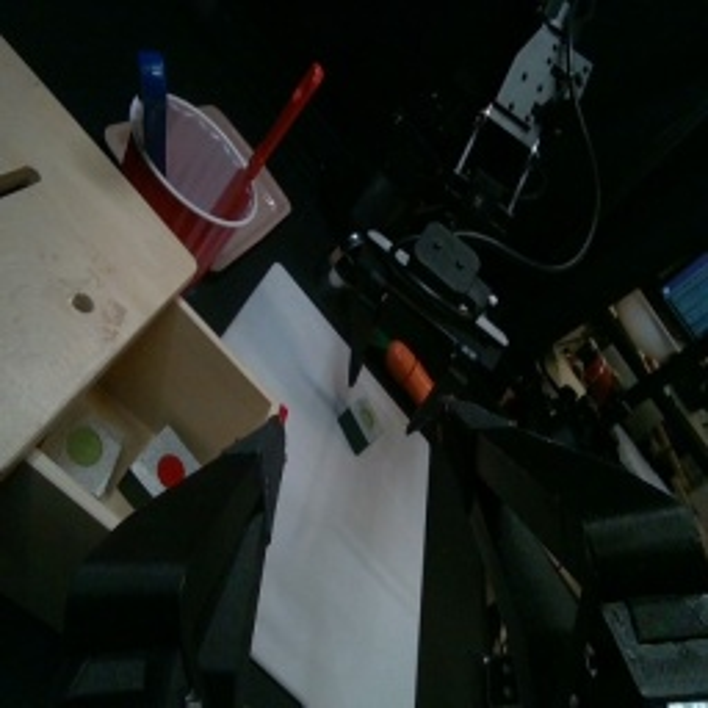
the depth at the spot at pixel (637, 595) in centimetres? Answer: 7
Depth reading at the spot at pixel (230, 684) in centimetres? Answer: 10
For the log: distance between the spot at pixel (145, 584) and the spot at pixel (230, 684) in centimetres? Answer: 4
Which is closer to where the photo was taken from, the spot at pixel (145, 584) or the spot at pixel (228, 673)? Answer: spot at pixel (145, 584)
what depth is the spot at pixel (161, 612) at
Use centimetres. Answer: 7
